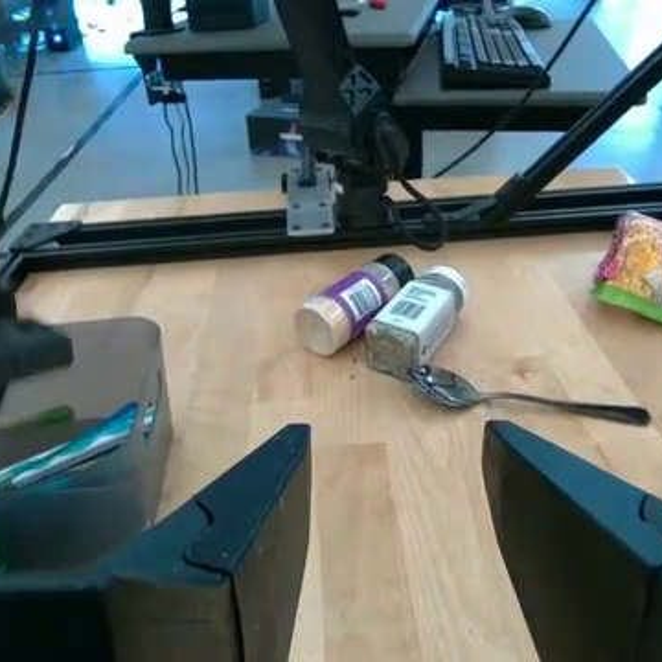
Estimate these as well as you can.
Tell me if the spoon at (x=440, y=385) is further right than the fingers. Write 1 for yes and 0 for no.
1
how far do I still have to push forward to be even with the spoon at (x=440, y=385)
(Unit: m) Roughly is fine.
Something like 0.30 meters.
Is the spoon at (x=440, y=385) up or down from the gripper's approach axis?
It's down in the gripper's frame.
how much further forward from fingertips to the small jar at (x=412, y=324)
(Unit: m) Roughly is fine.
0.33 meters from the fingertips.
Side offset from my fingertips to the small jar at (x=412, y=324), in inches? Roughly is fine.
Around 2 inches right.
